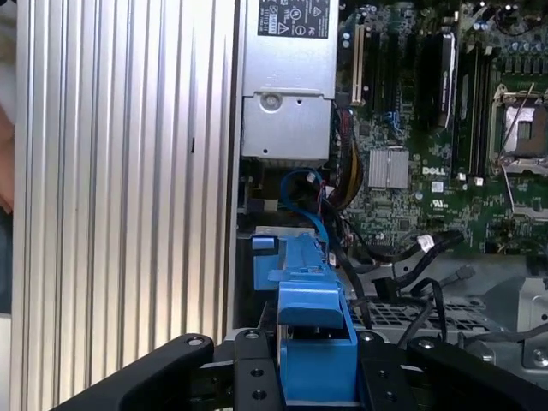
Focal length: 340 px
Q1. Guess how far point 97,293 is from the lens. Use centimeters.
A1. 41.3 centimeters.

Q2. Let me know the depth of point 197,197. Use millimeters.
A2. Estimated at 411 millimeters.

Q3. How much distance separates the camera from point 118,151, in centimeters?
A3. It's 40.7 centimeters away.

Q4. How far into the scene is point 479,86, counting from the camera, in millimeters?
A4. That's 371 millimeters.

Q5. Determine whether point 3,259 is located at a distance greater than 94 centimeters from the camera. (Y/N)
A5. N

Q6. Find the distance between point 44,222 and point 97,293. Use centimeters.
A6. ~10.9 centimeters

